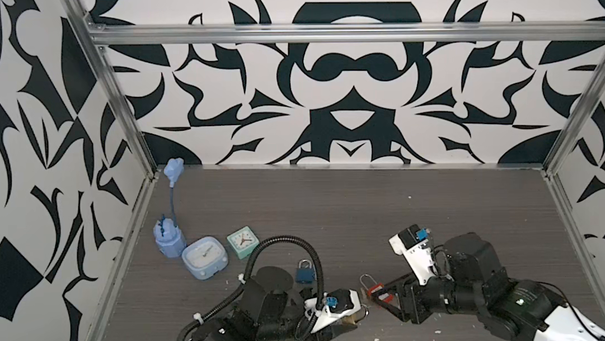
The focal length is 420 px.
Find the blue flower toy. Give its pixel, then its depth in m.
(170, 242), 0.999 m
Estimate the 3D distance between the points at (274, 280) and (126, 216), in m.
0.745
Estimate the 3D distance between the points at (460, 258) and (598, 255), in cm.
72.6
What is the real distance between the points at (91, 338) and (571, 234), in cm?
123.0
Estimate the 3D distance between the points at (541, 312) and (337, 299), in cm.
27.6
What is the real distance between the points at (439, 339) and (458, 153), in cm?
58.8
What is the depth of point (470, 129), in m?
1.205
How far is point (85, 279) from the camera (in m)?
0.979
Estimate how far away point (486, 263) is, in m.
0.580
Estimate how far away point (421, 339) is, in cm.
91.8
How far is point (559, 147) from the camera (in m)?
1.210
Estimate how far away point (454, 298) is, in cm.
63.5
